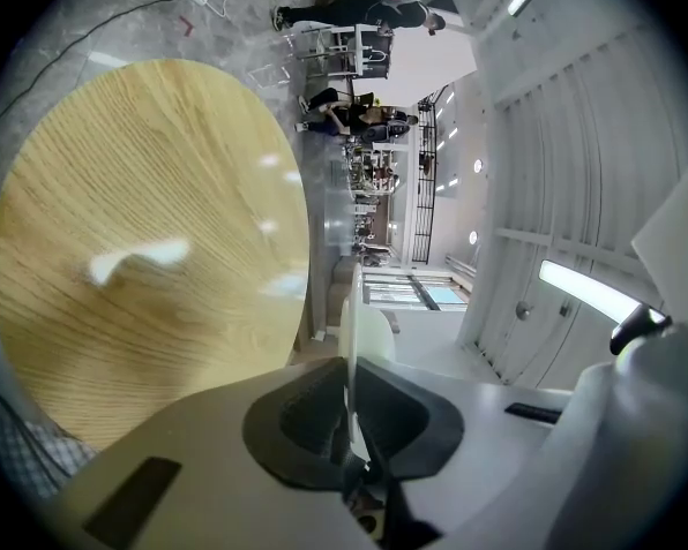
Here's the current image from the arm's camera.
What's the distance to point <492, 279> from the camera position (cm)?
198.5 cm.

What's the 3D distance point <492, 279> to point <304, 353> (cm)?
281.6 cm.

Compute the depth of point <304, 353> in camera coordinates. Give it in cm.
228.3 cm.

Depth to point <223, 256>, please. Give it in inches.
8.3 in.

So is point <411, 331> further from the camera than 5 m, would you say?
Nope.

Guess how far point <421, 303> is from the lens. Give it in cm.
408.8 cm.

